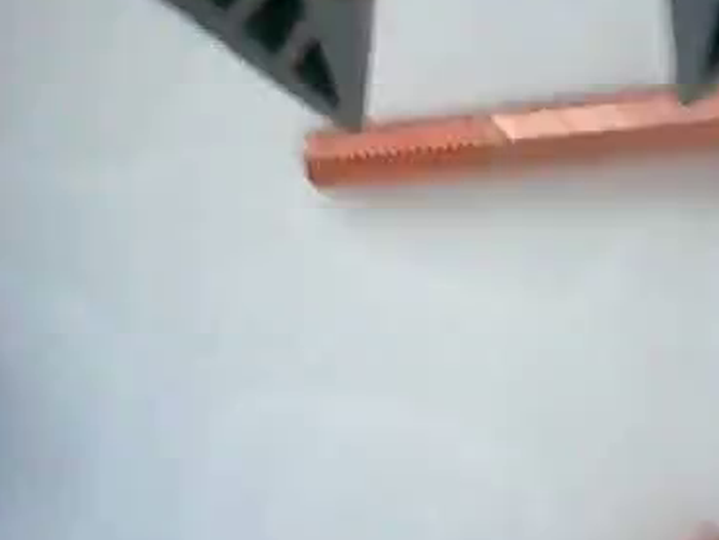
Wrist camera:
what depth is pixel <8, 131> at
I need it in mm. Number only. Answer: 289
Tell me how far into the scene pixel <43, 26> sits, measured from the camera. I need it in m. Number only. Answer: 0.292
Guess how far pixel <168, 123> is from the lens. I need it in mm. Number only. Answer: 290
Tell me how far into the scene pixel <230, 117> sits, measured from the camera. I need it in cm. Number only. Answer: 29.1
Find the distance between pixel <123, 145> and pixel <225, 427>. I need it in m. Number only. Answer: 0.098
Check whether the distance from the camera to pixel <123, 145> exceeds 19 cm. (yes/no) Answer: Yes.
